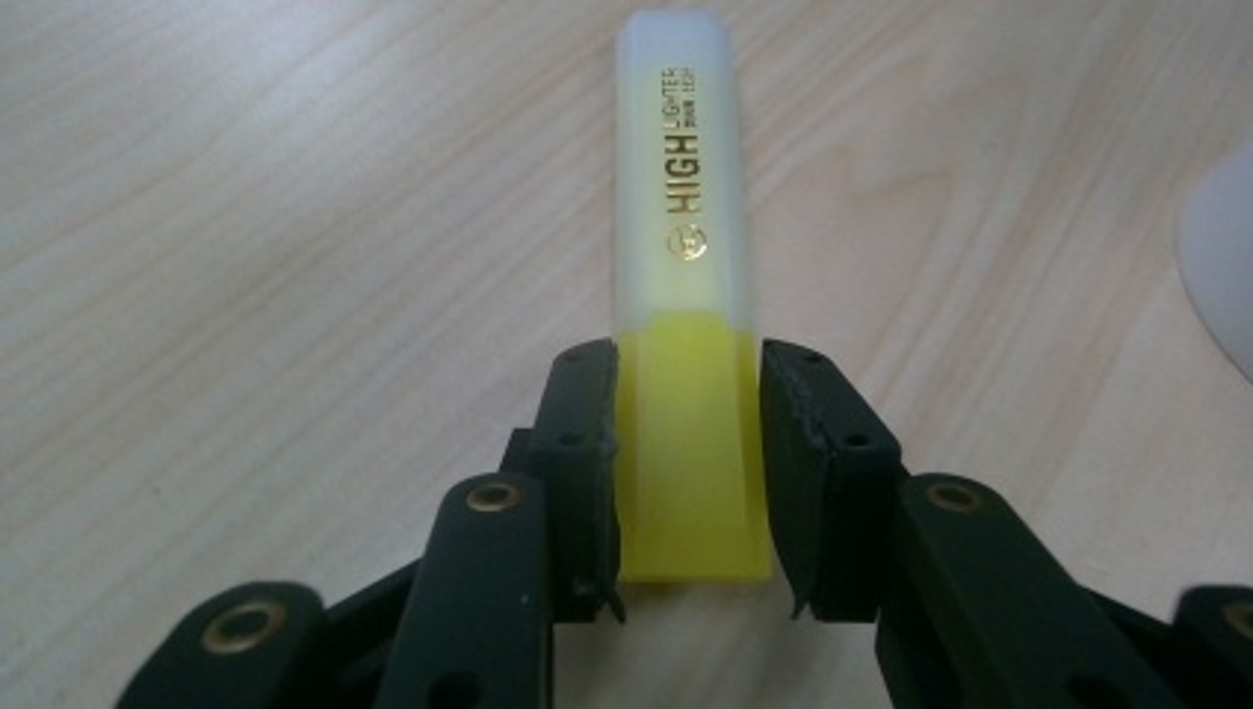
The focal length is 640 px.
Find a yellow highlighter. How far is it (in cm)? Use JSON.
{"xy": [690, 483], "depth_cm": 8.8}
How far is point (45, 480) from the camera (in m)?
0.105
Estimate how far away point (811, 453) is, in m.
0.075
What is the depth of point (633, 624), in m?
0.100
